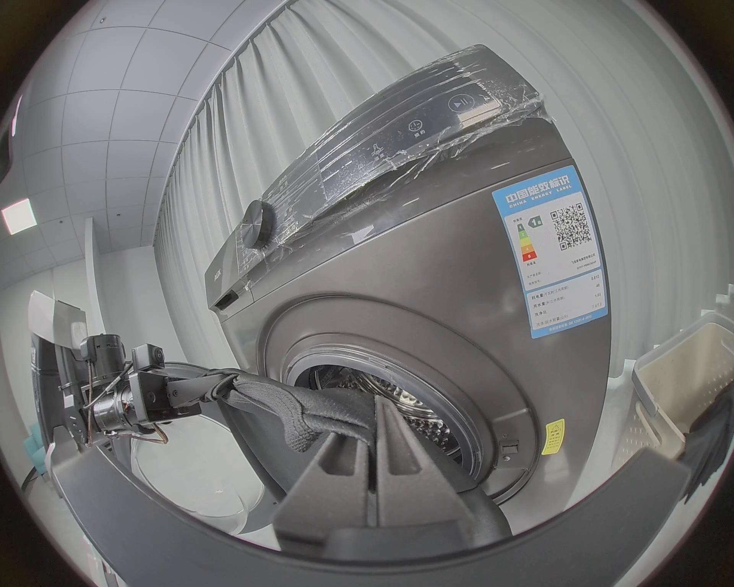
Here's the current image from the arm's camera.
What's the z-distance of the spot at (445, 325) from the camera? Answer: Roughly 0.158 metres.
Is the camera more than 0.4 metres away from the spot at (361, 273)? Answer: No.
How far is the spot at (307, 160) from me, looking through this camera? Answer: Roughly 0.180 metres.
